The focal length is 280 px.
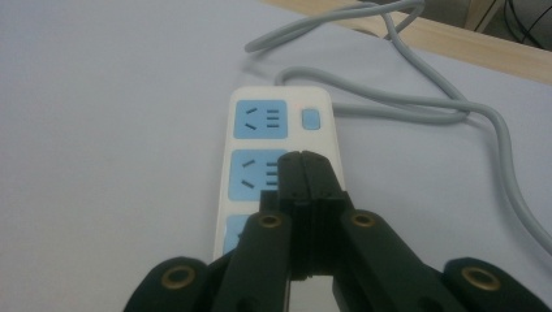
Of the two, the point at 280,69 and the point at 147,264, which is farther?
the point at 280,69

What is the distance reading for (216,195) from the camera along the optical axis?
18.7cm

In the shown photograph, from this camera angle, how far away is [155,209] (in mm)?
181

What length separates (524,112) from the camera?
0.234m

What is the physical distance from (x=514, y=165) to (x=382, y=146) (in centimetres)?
9.6

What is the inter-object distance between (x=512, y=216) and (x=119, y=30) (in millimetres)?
369

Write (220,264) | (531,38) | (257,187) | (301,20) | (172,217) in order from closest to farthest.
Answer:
(220,264) → (257,187) → (172,217) → (301,20) → (531,38)

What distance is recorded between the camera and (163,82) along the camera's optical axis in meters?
0.245

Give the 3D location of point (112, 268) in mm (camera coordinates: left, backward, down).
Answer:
(94, -161, 65)

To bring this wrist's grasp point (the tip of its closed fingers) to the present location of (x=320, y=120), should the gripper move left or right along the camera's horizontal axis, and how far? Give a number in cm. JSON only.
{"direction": "right", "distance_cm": 2.1}

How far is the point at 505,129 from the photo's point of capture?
8.08 inches

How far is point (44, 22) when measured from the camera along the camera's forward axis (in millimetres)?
292

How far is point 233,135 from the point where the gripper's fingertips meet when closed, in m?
0.077

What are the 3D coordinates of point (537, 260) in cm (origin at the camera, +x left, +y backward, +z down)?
(-15.6, -16.9, 6.3)

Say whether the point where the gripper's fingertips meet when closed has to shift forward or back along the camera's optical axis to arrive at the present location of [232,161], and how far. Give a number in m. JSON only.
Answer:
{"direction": "forward", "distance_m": 0.054}

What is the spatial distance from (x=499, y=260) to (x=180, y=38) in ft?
1.020

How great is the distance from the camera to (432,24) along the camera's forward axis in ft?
1.112

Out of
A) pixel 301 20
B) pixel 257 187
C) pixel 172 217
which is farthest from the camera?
pixel 301 20

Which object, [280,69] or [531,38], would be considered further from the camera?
[531,38]

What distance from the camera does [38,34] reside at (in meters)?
0.281

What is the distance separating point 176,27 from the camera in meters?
0.289

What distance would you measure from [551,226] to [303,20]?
23.0 centimetres

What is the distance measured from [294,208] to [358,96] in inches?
7.25

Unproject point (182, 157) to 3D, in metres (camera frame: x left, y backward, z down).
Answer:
(0.066, -0.203, 0.001)

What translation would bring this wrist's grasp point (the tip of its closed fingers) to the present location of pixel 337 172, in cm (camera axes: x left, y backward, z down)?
(-2.8, -5.3, 0.3)

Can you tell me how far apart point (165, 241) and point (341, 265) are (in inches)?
5.14

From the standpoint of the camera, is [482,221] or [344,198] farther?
[482,221]
